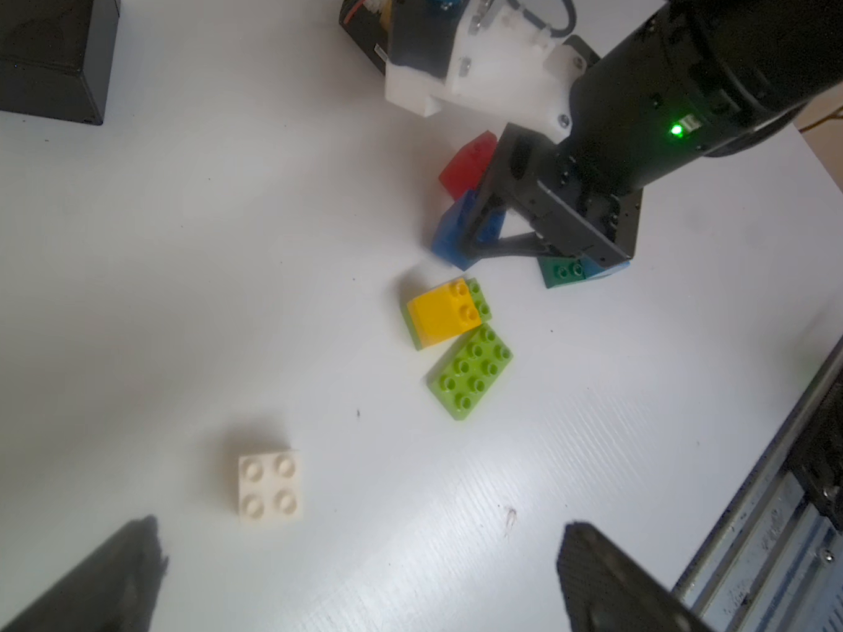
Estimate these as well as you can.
Side to side, the width of the cream-white square plastic brick at (269, 494) is about 1.1 inches.
The estimated width of the yellow brick at (442, 314) is 1.6 inches.
From the viewpoint of this photo, the cream-white square plastic brick at (269, 494) is 8.0 inches away.
The image puts the yellow brick at (442, 314) at a depth of 10.5 inches.
